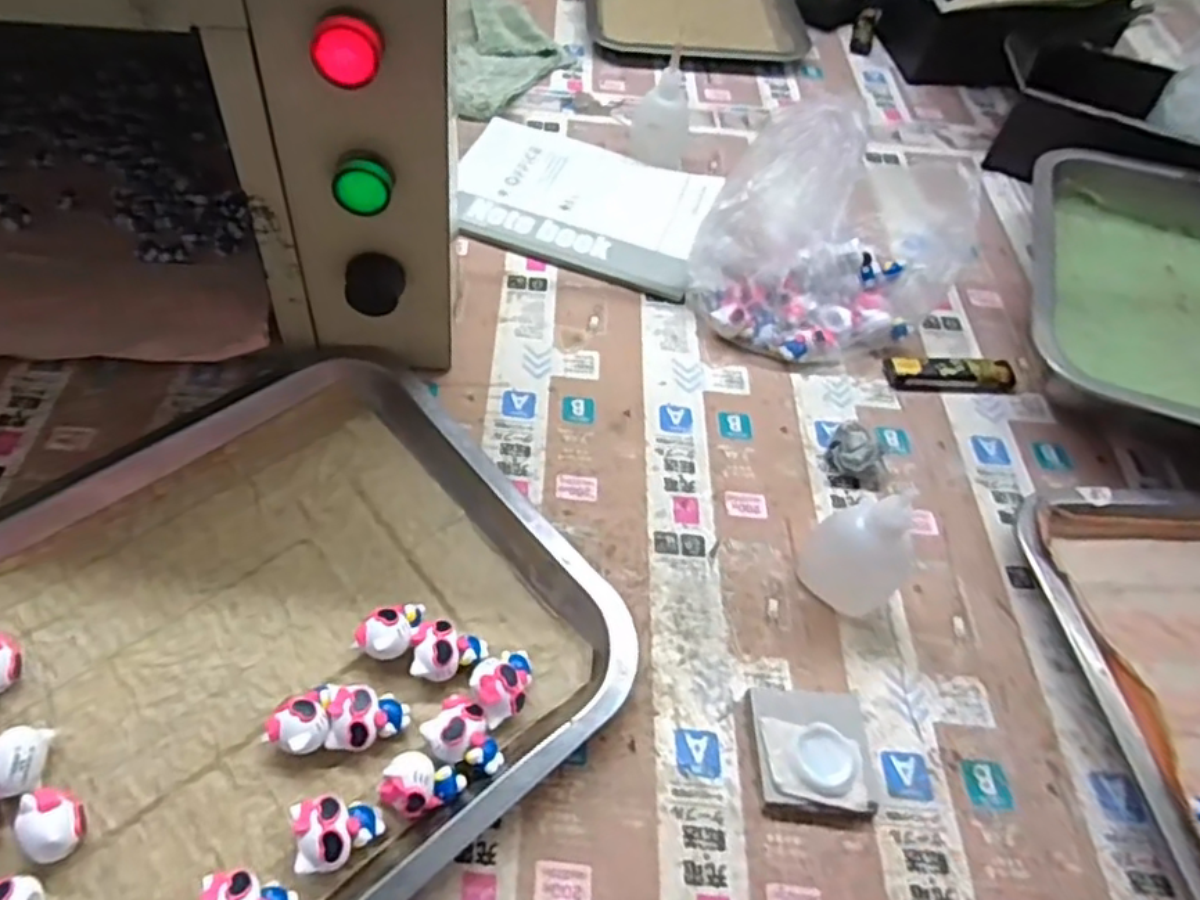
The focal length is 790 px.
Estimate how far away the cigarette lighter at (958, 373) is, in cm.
50.8
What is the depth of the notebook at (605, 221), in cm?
59.6
